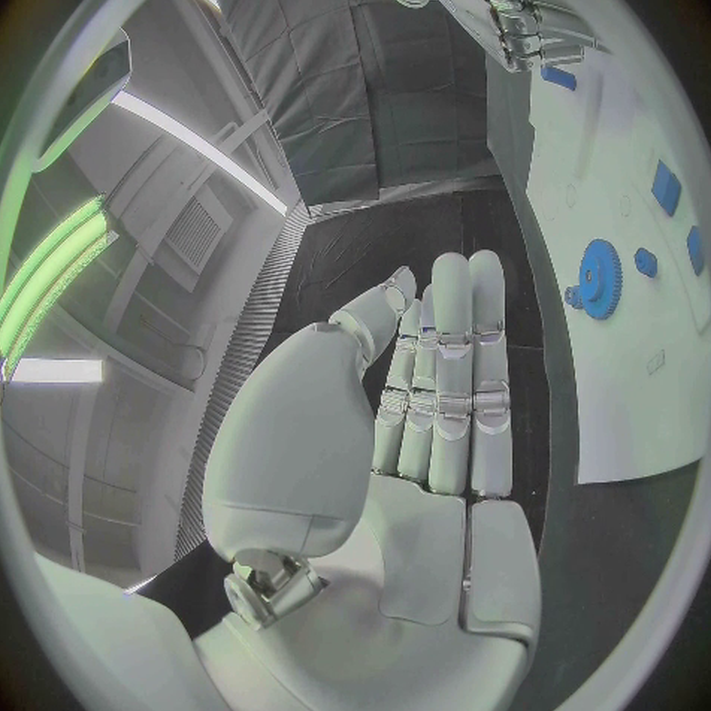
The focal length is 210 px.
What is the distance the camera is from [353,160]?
3.525 feet

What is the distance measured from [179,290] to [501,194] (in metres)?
2.538

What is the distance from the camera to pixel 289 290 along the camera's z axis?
1.256 m

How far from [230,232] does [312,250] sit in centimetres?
129.2

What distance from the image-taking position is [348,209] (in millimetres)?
1345

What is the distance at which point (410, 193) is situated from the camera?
114.4 centimetres

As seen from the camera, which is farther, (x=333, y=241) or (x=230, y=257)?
(x=230, y=257)

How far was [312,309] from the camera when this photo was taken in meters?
1.084

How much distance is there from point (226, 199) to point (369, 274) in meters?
1.955

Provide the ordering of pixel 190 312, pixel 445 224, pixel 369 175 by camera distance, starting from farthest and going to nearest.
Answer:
pixel 190 312, pixel 369 175, pixel 445 224

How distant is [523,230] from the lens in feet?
0.949

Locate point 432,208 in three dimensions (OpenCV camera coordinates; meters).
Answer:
(0.442, -0.683, 1.012)

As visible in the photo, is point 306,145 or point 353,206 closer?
point 306,145

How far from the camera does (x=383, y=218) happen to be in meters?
1.144

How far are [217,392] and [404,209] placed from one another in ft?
5.177

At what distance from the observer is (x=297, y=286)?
1.228m

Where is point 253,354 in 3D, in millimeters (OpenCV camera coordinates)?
(-642, -5, 1186)

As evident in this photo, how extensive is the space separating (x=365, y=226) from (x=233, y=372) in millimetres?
1151

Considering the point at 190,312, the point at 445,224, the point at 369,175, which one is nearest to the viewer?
the point at 445,224

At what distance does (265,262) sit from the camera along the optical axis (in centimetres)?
160.4

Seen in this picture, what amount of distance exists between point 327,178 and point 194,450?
1.798 m

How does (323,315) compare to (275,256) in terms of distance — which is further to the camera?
(275,256)

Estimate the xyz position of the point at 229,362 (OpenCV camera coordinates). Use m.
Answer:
(-0.907, 0.037, 1.301)
